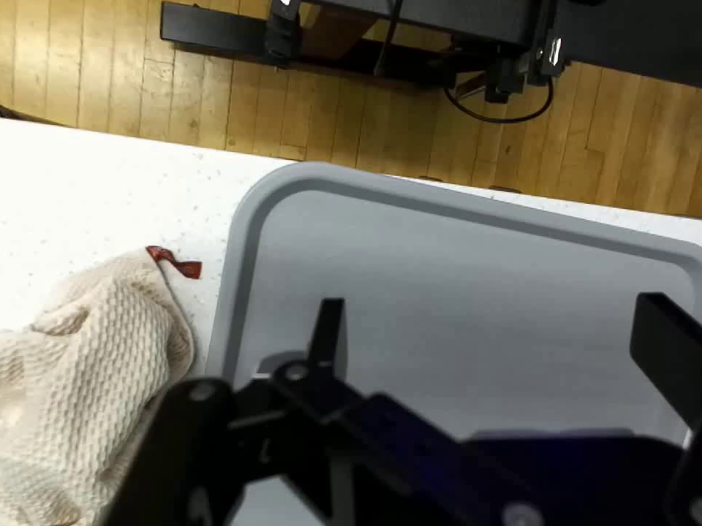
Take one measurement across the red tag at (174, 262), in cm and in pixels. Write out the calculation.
Real size ≈ 3.6 cm
Endpoints: (148, 252), (200, 272)
Apparent size = √((200 − 148)² + (272 − 252)²) = 56 px
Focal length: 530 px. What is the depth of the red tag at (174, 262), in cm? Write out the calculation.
Distance = focal length × real size / apparent size = 530 × 3.6 / 56 = 34.1 cm
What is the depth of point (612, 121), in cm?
136.8
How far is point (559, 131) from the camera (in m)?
1.341
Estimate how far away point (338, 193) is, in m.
0.379
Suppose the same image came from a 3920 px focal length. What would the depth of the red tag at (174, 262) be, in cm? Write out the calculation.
Distance = focal length × real size / apparent size = 3920 × 3.6 / 56 = 252.0 cm
